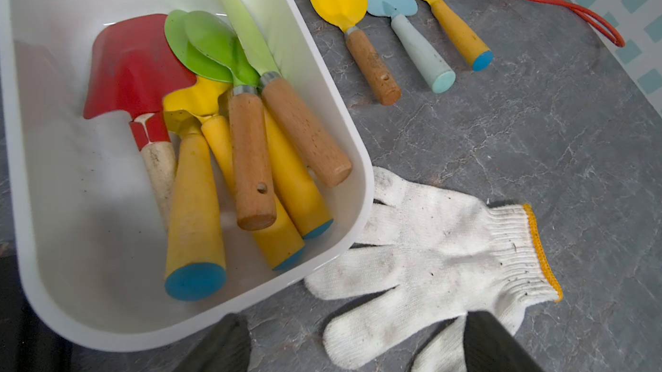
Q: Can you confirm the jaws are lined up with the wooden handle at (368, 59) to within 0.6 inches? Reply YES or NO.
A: NO.
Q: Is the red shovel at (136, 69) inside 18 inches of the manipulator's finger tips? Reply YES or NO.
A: YES.
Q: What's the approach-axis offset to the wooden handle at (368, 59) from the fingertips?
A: Roughly 9.2 inches ahead of the tips.
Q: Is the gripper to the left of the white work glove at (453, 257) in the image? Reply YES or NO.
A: YES.
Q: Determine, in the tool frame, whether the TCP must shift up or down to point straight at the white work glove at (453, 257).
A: You'd move down.
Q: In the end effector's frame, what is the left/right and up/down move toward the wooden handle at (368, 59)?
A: Shift 0.6 inches right and 1.1 inches up.
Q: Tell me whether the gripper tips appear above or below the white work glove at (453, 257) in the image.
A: The gripper tips appear below the white work glove at (453, 257) in the image.
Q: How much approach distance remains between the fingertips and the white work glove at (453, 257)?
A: I'd say 5.0 inches.
